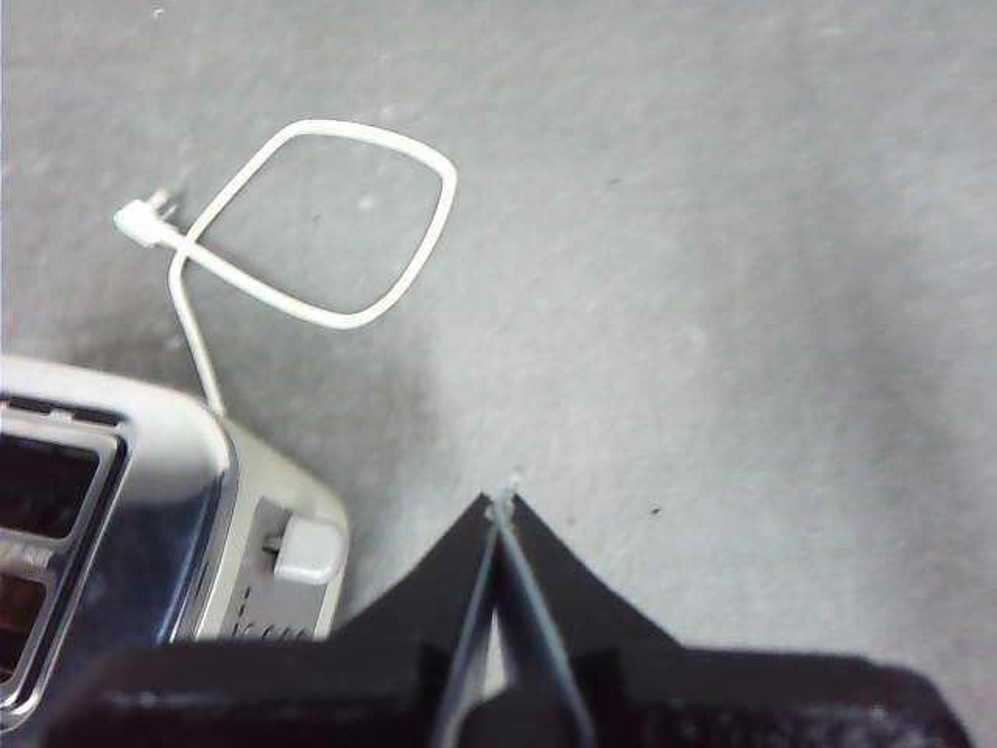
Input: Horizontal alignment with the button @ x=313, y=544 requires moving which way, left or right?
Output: Left, as far as I can tell.
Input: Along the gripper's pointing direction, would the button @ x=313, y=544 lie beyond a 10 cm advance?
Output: Yep.
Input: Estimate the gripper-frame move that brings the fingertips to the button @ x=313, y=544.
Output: Measured from the fingertips in gripper coordinates, the button @ x=313, y=544 lies 8.6 cm to the left, 10.9 cm down and 14.4 cm forward.
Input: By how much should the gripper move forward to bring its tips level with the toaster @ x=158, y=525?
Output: 11.8 cm along the approach axis.
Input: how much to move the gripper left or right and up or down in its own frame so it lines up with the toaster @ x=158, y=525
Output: To center the toaster @ x=158, y=525 on the tool axis, the gripper moves 13.6 cm to the left and 8.2 cm down.
